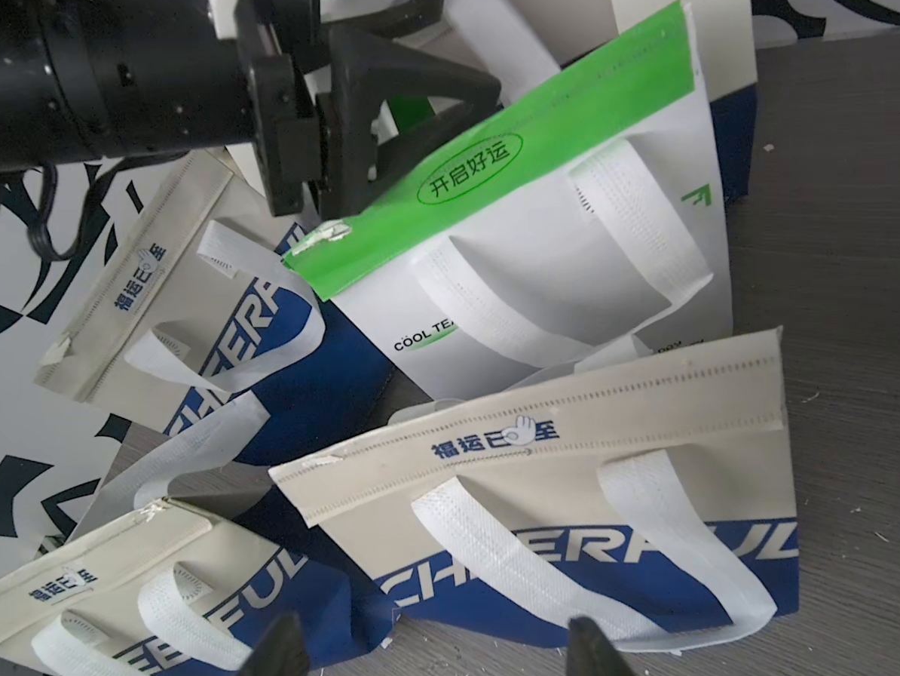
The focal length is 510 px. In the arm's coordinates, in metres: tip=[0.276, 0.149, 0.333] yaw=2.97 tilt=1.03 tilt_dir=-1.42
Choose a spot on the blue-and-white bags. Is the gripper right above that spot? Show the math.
Blue-and-white bags: at (573, 568)
Spot straight below the gripper: (672, 640)
Gap right in the picture ~ -0.016 m
Gap up in the picture ~ 0.027 m
Picture right, in the arm's axes = (cos(yaw), sin(yaw)) = (cos(2.97), sin(2.97)) = (-0.985, 0.171)
Picture up, in the arm's axes = (-sin(yaw), cos(yaw)) = (-0.171, -0.985)
Move = gap right * picture right + gap up * picture up = -0.016 * (-0.985, 0.171) + 0.027 * (-0.171, -0.985) = (0.011, -0.029) m
Goal = tip + move = (0.276, 0.149) + (0.011, -0.029) = (0.287, 0.120) m
Length of the move = sqrt(0.011**2 + (-0.029)**2) = 0.031 m
Lined up (within 0.02 m)? 0.031 >= 0.02, so no
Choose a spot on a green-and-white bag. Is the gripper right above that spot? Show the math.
Green-and-white bag: at (534, 262)
Spot straight below the gripper: (672, 640)
Gap right in the picture ~ -0.006 m
Gap up in the picture ~ 0.144 m
Picture right, in the arm's axes = (cos(yaw), sin(yaw)) = (cos(2.97), sin(2.97)) = (-0.985, 0.171)
Picture up, in the arm's axes = (-sin(yaw), cos(yaw)) = (-0.171, -0.985)
Move = gap right * picture right + gap up * picture up = -0.006 * (-0.985, 0.171) + 0.144 * (-0.171, -0.985) = (-0.019, -0.143) m
Goal = tip + move = (0.276, 0.149) + (-0.019, -0.143) = (0.257, 0.006) m
Length of the move = sqrt((-0.019)**2 + (-0.143)**2) = 0.144 m
Lined up (within 0.02 m)? 0.144 >= 0.02, so no
